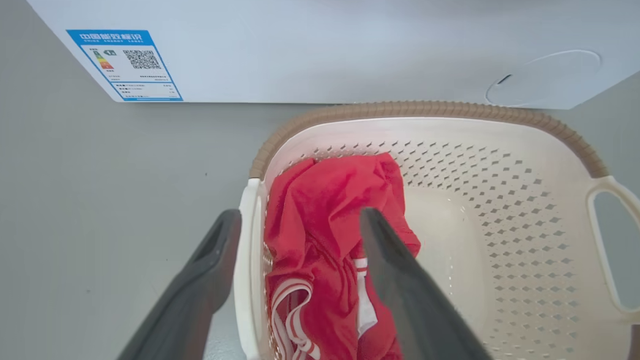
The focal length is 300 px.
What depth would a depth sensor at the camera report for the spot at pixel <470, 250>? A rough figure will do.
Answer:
Roughly 366 millimeters
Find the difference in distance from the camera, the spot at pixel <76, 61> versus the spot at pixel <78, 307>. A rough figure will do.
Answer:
Roughly 70 millimeters
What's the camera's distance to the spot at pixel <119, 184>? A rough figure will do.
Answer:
Roughly 340 millimeters
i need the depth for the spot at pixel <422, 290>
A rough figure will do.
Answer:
Roughly 71 millimeters
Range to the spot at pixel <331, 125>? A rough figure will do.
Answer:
Roughly 239 millimeters
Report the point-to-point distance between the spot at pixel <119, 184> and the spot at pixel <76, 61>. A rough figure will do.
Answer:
Roughly 189 millimeters
